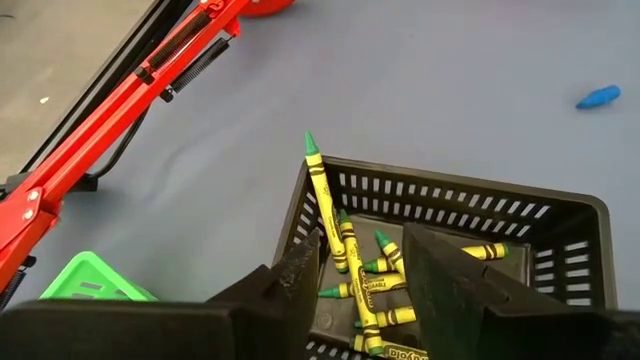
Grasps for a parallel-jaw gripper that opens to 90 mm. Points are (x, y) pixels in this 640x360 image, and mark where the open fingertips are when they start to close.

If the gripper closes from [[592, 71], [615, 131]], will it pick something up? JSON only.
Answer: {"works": true}

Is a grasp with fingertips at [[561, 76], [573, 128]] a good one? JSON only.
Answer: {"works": false, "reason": "misses"}

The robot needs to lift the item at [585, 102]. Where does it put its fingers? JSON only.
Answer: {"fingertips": [[586, 84], [606, 119]]}

